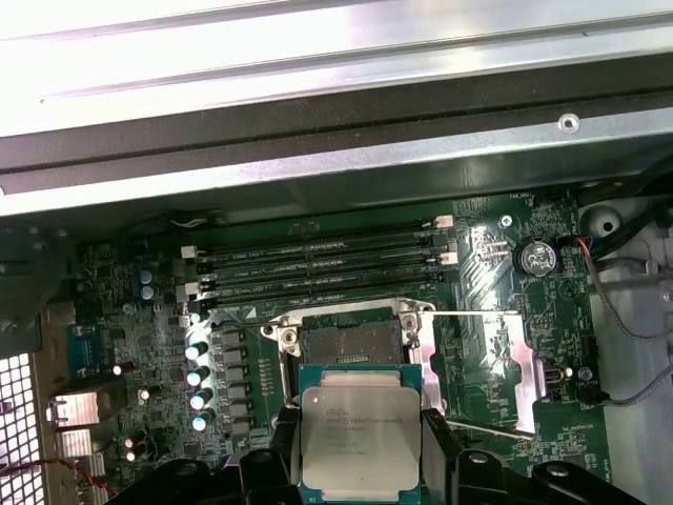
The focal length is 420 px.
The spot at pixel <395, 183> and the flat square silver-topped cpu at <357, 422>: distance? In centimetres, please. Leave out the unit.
10.3
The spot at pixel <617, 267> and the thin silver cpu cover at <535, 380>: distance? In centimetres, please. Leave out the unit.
12.3
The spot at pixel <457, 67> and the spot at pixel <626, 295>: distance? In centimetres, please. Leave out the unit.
17.8
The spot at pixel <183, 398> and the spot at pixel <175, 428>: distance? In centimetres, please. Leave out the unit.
1.9
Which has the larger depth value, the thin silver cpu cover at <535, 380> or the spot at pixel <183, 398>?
spot at pixel <183, 398>
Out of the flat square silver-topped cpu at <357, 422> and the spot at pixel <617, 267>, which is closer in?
flat square silver-topped cpu at <357, 422>
